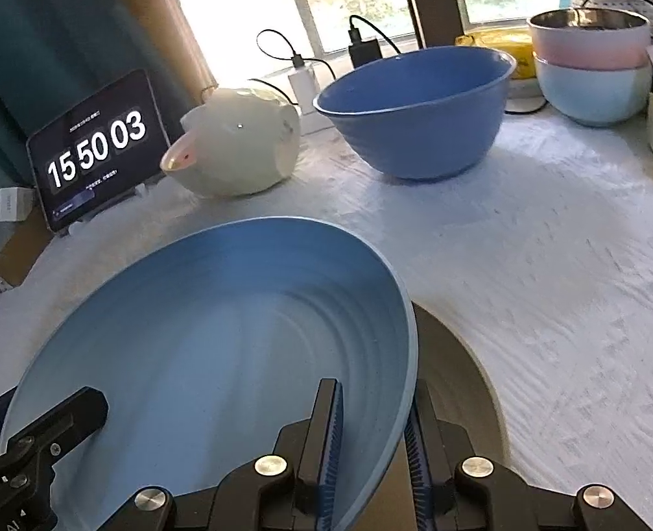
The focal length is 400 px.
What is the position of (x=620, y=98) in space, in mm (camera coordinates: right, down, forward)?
(240, -146, 246)

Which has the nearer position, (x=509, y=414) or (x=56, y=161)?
(x=509, y=414)

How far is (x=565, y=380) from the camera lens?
0.512 feet

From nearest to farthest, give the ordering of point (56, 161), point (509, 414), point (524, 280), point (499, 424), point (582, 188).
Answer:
point (499, 424), point (509, 414), point (524, 280), point (582, 188), point (56, 161)

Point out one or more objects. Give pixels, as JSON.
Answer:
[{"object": "tan plate", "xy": [454, 413]}]

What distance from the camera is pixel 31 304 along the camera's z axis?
1.398ft

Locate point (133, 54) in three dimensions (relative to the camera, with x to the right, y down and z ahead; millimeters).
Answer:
(-290, -308, 477)

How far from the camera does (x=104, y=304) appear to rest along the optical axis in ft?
0.636

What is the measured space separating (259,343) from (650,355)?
187mm

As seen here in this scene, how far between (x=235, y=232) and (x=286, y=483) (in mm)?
150

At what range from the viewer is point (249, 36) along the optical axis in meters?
1.809

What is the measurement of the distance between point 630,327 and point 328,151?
34.2cm

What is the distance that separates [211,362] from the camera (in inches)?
6.68

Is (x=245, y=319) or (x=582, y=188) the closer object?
(x=245, y=319)

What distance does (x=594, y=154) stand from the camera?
0.265 m

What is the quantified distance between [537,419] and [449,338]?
57mm

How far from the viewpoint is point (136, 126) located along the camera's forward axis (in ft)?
1.696

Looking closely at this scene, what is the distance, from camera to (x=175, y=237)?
39.4cm
